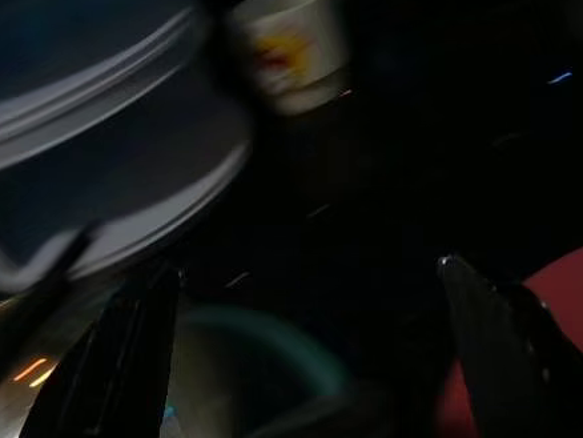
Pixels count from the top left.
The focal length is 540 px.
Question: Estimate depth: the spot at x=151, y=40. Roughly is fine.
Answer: 0.31 m

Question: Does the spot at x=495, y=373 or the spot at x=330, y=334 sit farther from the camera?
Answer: The spot at x=330, y=334

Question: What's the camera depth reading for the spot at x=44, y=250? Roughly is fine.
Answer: 0.36 m

